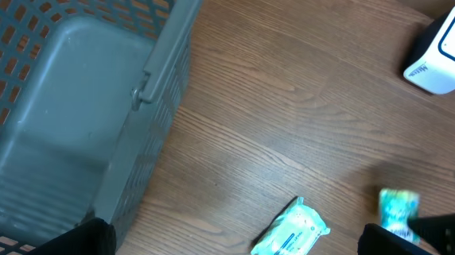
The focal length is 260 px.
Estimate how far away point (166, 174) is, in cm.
44.0
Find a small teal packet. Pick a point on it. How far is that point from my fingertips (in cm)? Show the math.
Where the fingertips would meet: pixel (232, 235), depth: about 9.5 cm
Small teal packet: pixel (296, 229), depth: about 42.5 cm
Ahead = object depth - fingertip depth = 42.5 - 9.5 = 33.0 cm
Right of the fingertips: about 10.1 cm
Down from the fingertips: about 10.7 cm
Distance = sqrt(ahead^2 + right^2 + down^2) = sqrt(33.0^2 + 10.1^2 + 10.7^2) = 36.1 cm
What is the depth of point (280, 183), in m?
0.452
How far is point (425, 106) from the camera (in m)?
0.486
